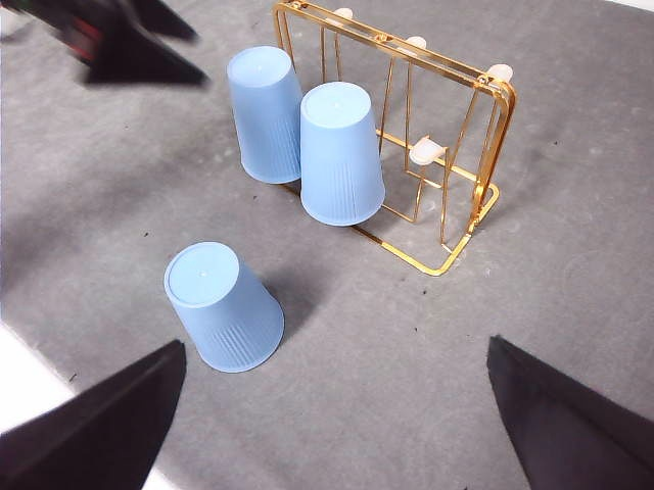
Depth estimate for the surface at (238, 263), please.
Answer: The depth is 342 mm.
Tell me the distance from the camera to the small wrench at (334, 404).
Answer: I can't answer that: there isn't a small wrench in the photo.
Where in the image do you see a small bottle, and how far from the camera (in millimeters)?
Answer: I can't answer that: there isn't a small bottle in the photo.
